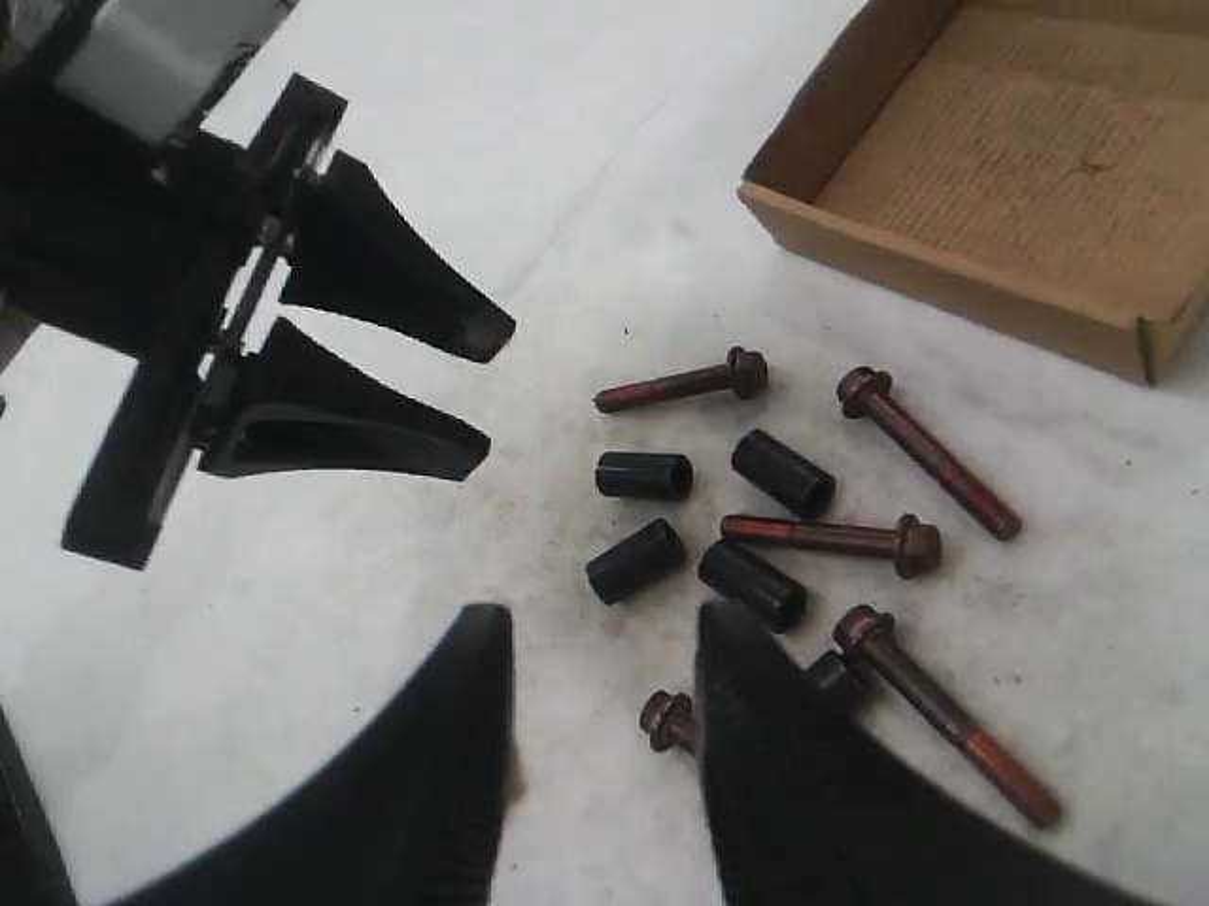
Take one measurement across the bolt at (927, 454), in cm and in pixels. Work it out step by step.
Physical size ≈ 7.4 cm
Edge pixels: (848, 375), (1012, 539)
Size in pixels = √((1012 - 848)² + (539 - 375)²) = 232 px
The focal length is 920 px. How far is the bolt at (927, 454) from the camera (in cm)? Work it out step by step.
Distance from the camera = focal length × physical size / size in pixels = 920 × 7.4 / 232 = 29.3 cm
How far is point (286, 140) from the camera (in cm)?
27.2
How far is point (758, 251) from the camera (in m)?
0.380
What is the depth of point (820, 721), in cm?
8.7
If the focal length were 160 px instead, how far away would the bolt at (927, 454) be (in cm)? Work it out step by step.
Distance from the camera = focal length × physical size / size in pixels = 160 × 7.4 / 232 = 5.1 cm
